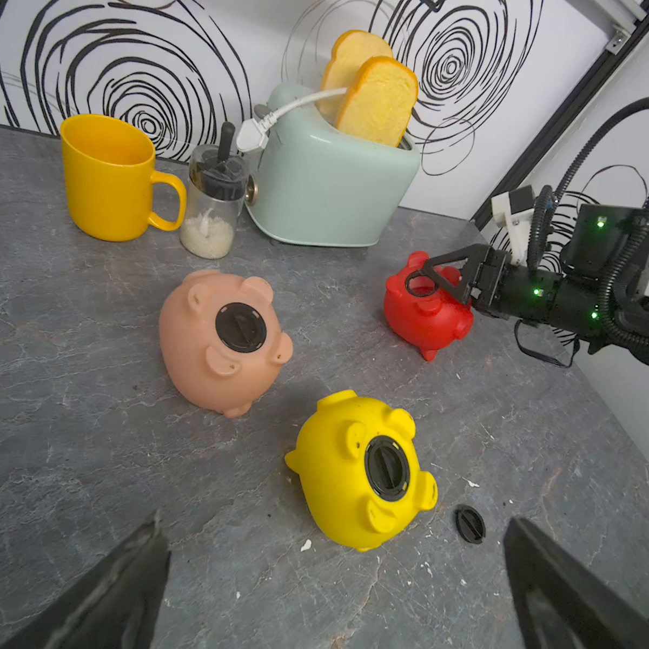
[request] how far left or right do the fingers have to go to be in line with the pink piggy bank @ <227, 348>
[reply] left: 84 millimeters
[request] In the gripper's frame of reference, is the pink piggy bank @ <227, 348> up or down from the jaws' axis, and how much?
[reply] down: 56 millimeters
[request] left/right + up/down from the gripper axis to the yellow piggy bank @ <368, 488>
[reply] right: 25 millimeters and down: 132 millimeters
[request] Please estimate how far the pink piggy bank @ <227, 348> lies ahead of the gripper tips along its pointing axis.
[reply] 189 millimeters
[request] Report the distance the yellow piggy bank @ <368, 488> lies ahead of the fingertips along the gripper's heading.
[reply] 127 millimeters
